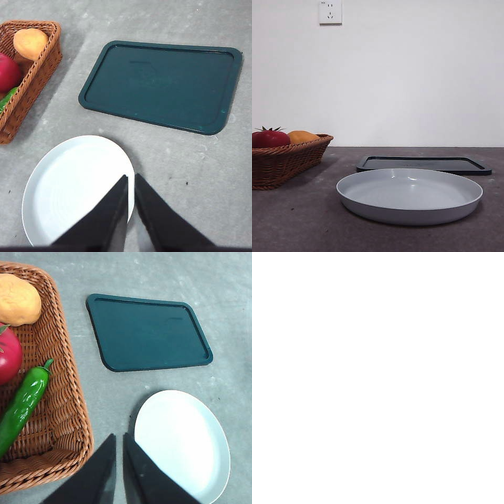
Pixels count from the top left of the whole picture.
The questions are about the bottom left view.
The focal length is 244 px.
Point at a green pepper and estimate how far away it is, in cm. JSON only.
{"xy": [13, 419], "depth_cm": 28.3}
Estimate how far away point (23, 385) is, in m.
0.303
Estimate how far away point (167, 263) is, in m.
0.639
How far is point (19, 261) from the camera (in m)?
0.431
